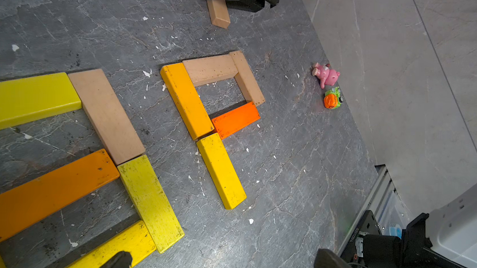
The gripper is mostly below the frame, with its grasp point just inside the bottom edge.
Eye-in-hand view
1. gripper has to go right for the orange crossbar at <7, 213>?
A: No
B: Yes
A
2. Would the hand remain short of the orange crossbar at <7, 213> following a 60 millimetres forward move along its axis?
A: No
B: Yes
A
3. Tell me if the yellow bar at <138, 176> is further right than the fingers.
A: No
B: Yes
A
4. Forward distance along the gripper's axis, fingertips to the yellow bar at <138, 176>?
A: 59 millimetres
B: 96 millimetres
B
